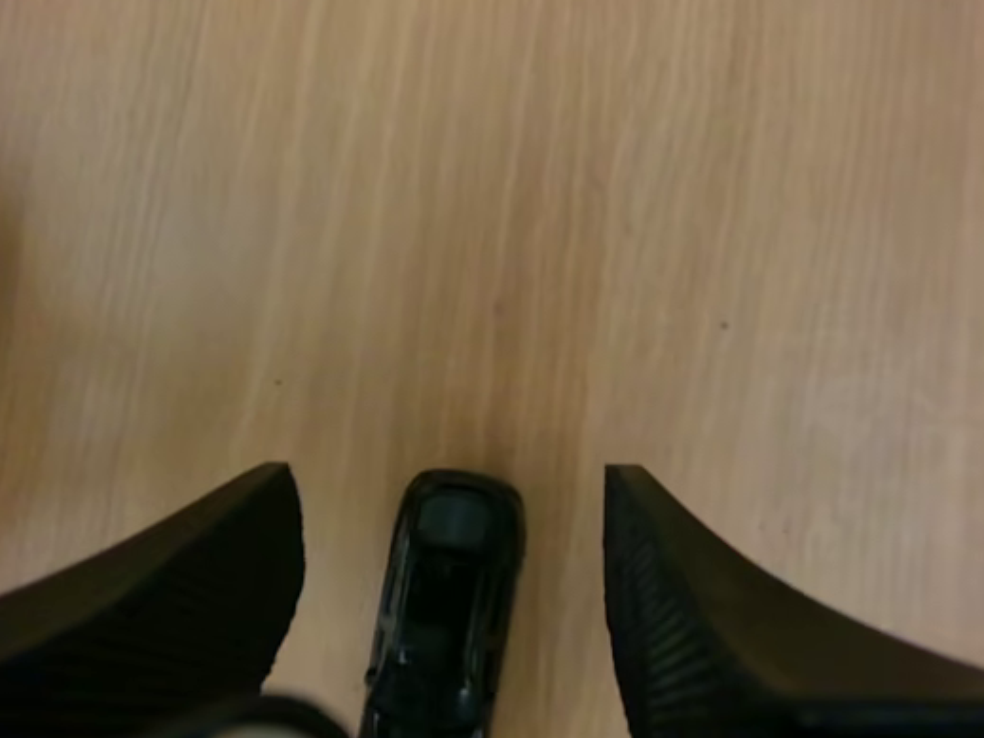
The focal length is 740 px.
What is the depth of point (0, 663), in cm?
6.2
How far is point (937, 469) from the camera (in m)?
0.17
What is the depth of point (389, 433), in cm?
17.0
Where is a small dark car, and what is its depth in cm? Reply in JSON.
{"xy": [461, 534], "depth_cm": 14.9}
